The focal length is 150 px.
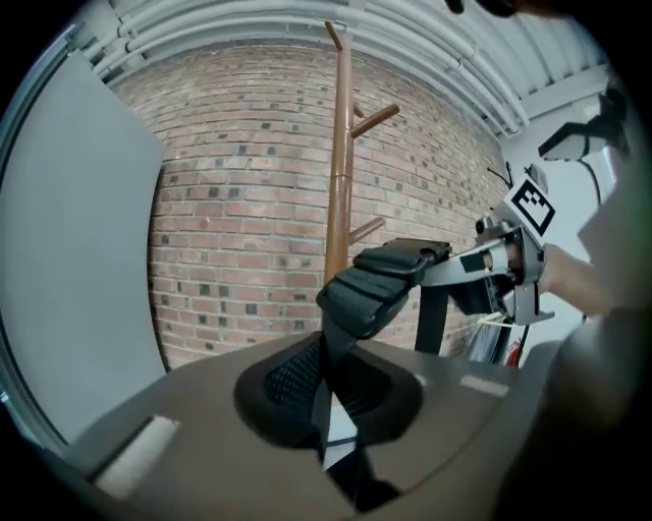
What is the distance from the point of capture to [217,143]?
1.419ft

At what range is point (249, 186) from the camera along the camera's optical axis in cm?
47.6

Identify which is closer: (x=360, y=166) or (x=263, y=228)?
(x=263, y=228)

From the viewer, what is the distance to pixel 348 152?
7.82 inches

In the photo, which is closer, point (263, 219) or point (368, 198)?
point (263, 219)

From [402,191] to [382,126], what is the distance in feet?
1.115

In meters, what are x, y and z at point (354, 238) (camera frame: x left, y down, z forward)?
(-0.043, -0.031, 0.220)

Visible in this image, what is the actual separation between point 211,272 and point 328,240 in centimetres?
48.7

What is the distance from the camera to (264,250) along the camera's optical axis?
0.504 m

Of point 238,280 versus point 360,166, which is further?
point 360,166

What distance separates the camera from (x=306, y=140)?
1.649 ft

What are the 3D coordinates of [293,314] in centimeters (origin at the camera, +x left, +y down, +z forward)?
(11.4, 20.4, 53.8)

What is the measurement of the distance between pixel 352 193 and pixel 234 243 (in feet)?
1.531

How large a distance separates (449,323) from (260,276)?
1042mm

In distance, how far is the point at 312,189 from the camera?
0.522 metres

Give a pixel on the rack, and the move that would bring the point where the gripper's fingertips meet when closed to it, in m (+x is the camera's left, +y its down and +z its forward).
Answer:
(339, 153), offset (-0.014, -0.210, 0.088)

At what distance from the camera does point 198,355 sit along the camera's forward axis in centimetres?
46.2

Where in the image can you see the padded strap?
(379, 282)

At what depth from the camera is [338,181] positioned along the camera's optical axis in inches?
7.83
